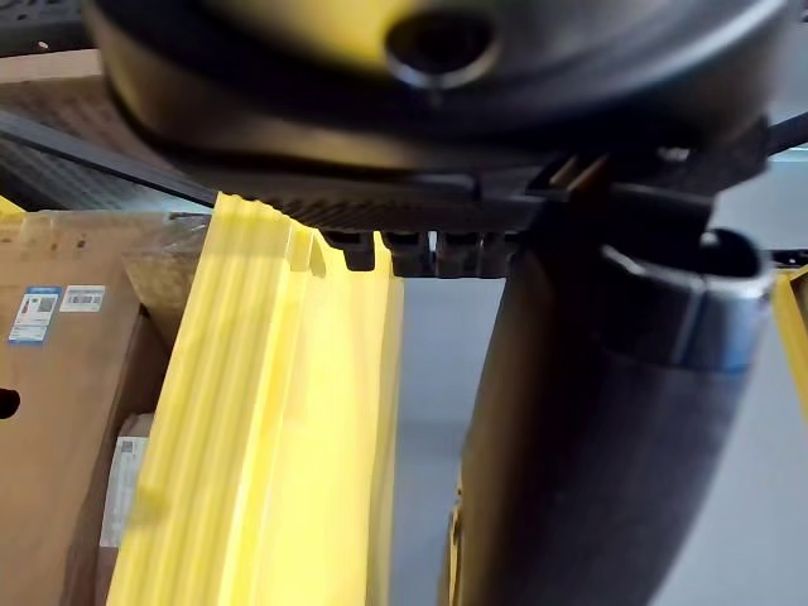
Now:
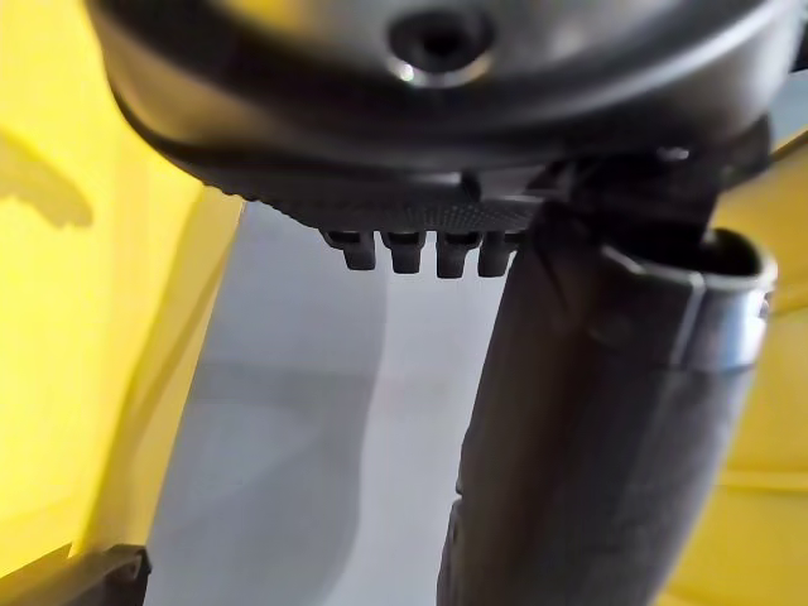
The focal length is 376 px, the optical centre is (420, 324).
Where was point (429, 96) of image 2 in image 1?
on the gripper
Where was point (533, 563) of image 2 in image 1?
on the gripper
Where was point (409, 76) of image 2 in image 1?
moved
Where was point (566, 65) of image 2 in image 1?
on the gripper
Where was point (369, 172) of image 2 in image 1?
on the gripper
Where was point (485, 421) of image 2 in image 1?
on the gripper
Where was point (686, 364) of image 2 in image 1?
on the gripper
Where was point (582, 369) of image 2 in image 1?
on the gripper
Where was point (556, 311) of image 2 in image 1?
on the gripper
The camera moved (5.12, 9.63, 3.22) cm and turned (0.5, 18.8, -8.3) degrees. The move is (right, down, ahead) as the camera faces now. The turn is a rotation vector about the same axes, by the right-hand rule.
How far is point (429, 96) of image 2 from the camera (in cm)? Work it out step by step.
Same point in image 1: it moves with the camera, so can't triangulate
Estimated depth ≈ 4.6 cm
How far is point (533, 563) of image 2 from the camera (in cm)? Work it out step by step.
Same point in image 1: it moves with the camera, so can't triangulate
Estimated depth ≈ 6.2 cm
